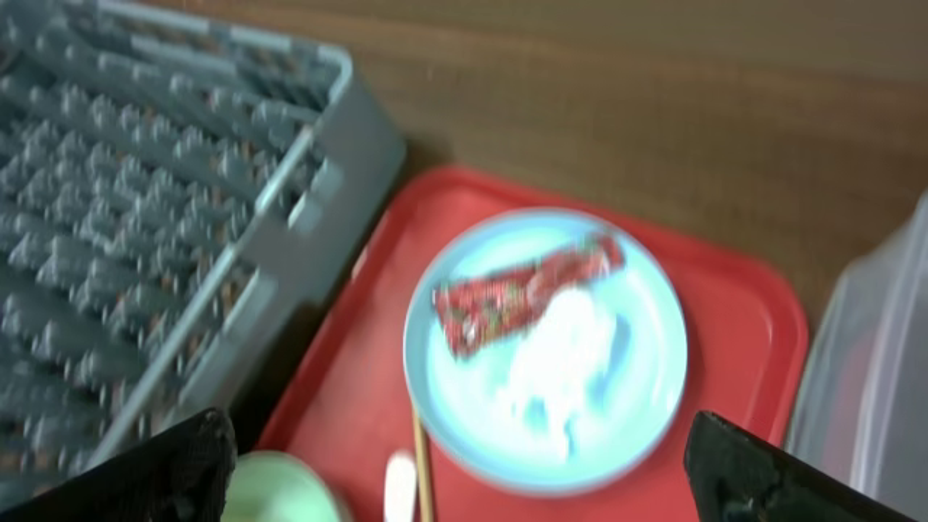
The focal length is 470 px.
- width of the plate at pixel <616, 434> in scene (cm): 18.3
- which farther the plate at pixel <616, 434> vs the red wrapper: red wrapper
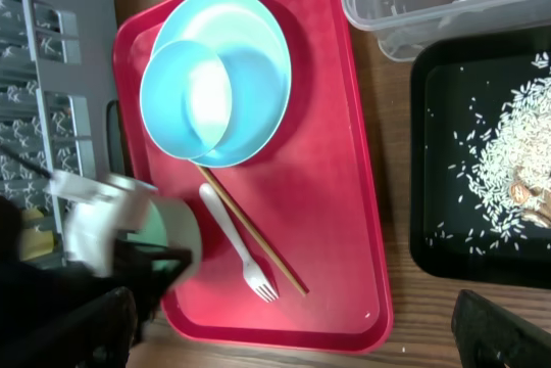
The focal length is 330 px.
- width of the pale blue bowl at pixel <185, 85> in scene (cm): 9.9
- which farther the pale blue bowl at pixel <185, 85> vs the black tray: pale blue bowl
